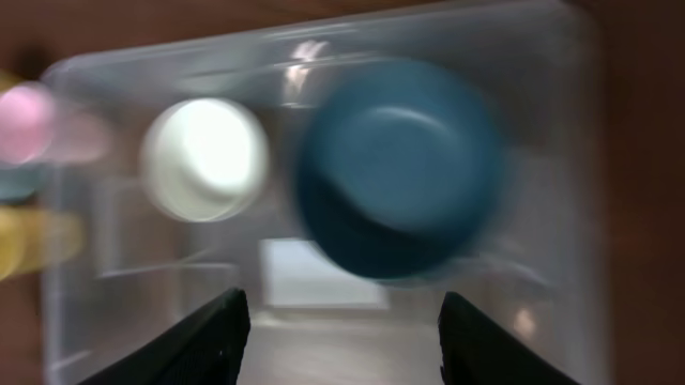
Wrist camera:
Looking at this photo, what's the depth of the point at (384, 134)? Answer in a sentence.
The distance between the lens and the point at (384, 134) is 31.6 cm.
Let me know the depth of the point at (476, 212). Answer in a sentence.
In camera coordinates, the point at (476, 212) has a depth of 27.3 cm.
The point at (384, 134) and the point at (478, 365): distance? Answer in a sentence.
The real-world distance between the point at (384, 134) and the point at (478, 365) is approximately 26.2 cm.
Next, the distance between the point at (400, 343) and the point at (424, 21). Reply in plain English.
Straight-line distance, the point at (400, 343) to the point at (424, 21): 33.0 cm.
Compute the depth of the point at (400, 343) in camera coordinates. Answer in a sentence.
The range from the camera to the point at (400, 343) is 35.2 cm.
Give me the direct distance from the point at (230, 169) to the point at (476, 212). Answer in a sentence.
From the point at (230, 169) to the point at (476, 212) it is 25.0 cm.
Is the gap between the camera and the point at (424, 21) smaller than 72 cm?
Yep.
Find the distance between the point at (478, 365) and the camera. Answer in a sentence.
The estimated depth of the point at (478, 365) from the camera is 6.9 cm.
